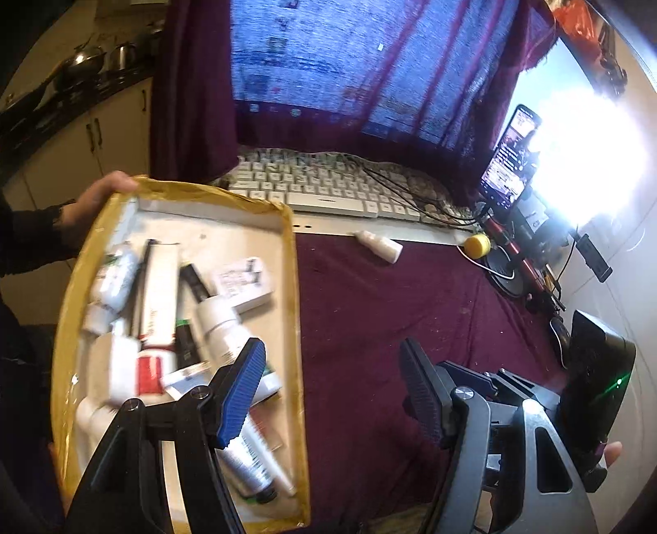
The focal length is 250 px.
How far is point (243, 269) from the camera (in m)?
0.23
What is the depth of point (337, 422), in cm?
19.1
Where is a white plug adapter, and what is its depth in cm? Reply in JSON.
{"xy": [243, 284], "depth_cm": 21.7}
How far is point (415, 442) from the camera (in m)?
0.19
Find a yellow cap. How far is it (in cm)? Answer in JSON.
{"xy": [476, 245], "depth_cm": 37.0}
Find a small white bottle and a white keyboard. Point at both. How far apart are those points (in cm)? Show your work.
Small white bottle: at (380, 247), depth ≈ 31.0 cm
White keyboard: at (329, 193), depth ≈ 33.6 cm
Difference in the image plane ≈ 10.1 cm
Depth difference = 33.6 - 31.0 = 2.6 cm
Straight-line distance = sqrt(difference in the image plane^2 + depth difference^2) = sqrt(10.1^2 + 2.6^2) = 10.4 cm
